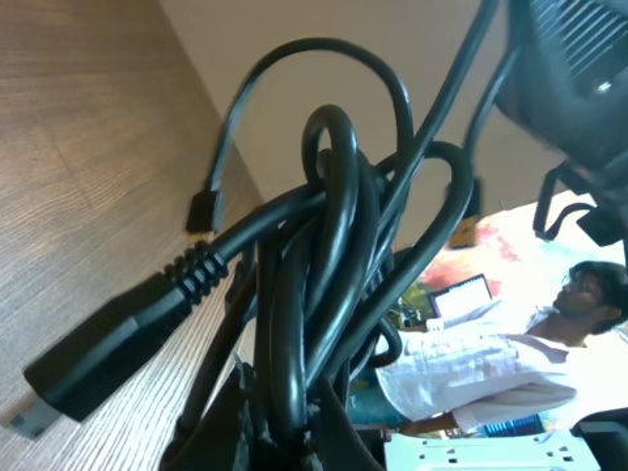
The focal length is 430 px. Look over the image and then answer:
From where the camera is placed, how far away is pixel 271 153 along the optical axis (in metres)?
0.86

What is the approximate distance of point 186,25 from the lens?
760 millimetres

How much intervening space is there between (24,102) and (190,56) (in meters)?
0.47

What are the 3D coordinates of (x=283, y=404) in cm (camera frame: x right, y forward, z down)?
(-0.5, 7.2, 2.9)

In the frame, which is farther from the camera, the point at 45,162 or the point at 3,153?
the point at 45,162

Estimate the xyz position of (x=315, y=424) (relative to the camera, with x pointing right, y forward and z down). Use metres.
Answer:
(0.000, 0.067, 0.030)

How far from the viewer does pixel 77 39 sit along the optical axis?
18.81 inches

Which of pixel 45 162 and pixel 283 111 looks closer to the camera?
pixel 45 162

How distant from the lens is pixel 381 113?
80.5cm

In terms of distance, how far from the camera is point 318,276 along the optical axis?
8.8 centimetres

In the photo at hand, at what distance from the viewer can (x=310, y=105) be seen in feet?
2.65

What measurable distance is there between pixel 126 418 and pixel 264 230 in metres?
0.35

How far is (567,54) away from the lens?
0.658 feet

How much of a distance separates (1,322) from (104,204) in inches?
6.74

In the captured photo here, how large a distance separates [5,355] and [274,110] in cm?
64.8

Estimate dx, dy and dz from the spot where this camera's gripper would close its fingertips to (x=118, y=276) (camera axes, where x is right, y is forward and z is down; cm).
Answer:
(-18.6, 31.4, 0.7)

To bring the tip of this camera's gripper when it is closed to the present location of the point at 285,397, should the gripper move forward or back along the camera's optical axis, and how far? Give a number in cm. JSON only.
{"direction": "back", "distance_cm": 2.3}

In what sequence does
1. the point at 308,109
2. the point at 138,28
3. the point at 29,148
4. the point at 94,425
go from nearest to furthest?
the point at 94,425 → the point at 29,148 → the point at 138,28 → the point at 308,109

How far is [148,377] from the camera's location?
1.314 ft

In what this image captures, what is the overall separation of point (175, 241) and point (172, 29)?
0.45 m

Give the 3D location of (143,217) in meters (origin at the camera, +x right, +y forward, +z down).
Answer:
(-0.199, 0.479, -0.021)

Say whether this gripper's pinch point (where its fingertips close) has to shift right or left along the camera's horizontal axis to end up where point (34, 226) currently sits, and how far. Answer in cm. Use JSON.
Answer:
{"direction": "left", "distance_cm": 22.5}

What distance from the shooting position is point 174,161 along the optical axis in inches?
23.41

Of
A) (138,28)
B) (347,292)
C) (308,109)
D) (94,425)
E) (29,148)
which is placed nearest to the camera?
(347,292)

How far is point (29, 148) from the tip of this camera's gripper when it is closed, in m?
0.38

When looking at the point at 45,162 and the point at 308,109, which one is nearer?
the point at 45,162
